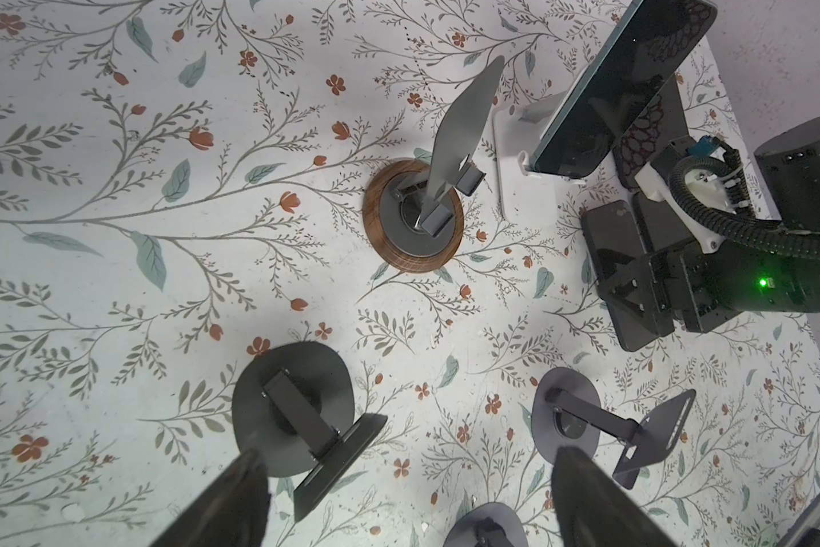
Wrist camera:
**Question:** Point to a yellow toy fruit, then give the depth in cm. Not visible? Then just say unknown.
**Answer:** unknown

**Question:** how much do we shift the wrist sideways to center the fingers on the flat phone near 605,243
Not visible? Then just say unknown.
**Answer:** Looks like 21.1 cm right.

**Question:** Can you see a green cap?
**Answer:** no

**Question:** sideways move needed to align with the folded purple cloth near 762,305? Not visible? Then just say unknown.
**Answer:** unknown

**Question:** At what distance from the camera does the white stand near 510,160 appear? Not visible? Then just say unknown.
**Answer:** I'd estimate 37.9 cm.

